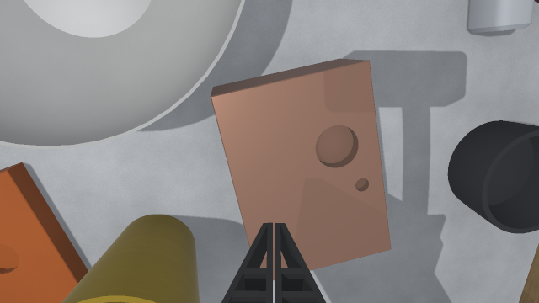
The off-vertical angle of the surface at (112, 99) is 39 deg.
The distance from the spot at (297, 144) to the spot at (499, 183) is 6.9 in.
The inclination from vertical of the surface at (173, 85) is 28 deg.
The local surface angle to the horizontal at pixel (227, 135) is 0 deg.
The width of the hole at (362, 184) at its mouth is 0.3 in.
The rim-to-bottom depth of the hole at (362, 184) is 0.2 in.
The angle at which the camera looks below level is 72 deg.
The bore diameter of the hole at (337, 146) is 0.9 in.
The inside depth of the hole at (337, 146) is 0.3 in.
